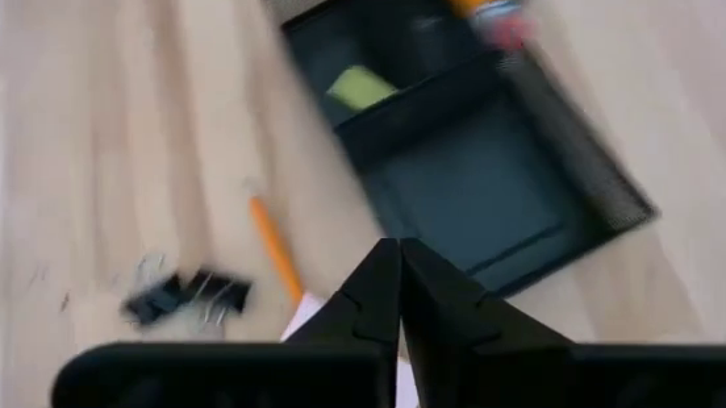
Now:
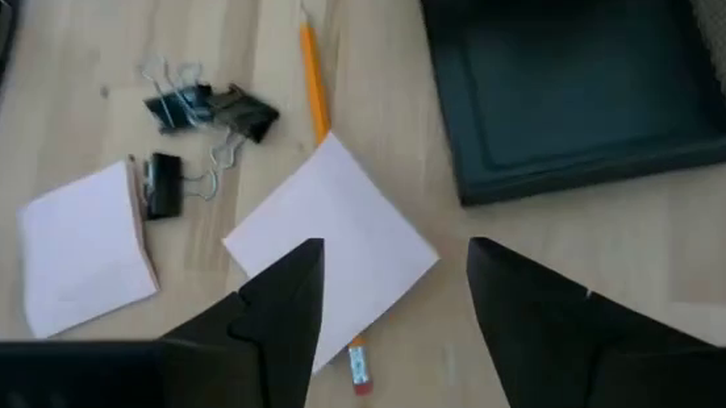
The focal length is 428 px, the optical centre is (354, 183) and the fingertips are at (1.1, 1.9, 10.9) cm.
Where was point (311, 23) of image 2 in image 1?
[257, 195]
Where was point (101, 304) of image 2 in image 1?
out of view
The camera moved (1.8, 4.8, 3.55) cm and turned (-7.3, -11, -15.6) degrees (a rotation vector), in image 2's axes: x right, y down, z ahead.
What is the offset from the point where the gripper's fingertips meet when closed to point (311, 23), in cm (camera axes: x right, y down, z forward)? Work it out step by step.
Same point in image 1: (257, 195)
Lens distortion: small
Corrected for the turn = (257, 195) rotated by (7.3, 11, 15.6) degrees = (347, 126)
Disparity in y = 126 − 23 = 103 px
Pixels from centre = 126 − 183 = -57 px
Depth = (focal length × move down − pixels from centre × move ahead) ÷ disparity = (428 × 4.8 − (-57) × 3.55) ÷ 103 = (2054.4 − (-202.35)) ÷ 103 = 2256.75 ÷ 103 = 21.9 cm
Right of the camera = (x − centre x) × depth ÷ focal length = (311 − 354) × 21.9 ÷ 428 = -2.2 cm
Down from the camera = (y − centre y) × depth ÷ focal length = (23 − 183) × 21.9 ÷ 428 = -8.2 cm
From the fingertips = (right, down, depth) − fingertips = (-2.2, -8.2, 21.9) − (1.1, 1.9, 10.9) = (-3.3, -10.1, 11.0) cm
Would closing now pinch that exact spot? no
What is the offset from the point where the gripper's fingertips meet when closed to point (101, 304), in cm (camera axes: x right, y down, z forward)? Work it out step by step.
Same point in image 1: out of view, so can't triangulate
Depth ≈ 21.7 cm
Right of the camera ≈ -13.0 cm
Down from the camera ≈ 6.2 cm
From the fingertips = (right, down, depth) − fingertips = (-13.0, 6.2, 21.7) − (1.1, 1.9, 10.9) = (-14.1, 4.3, 10.8) cm
Would closing now pinch that exact spot? no
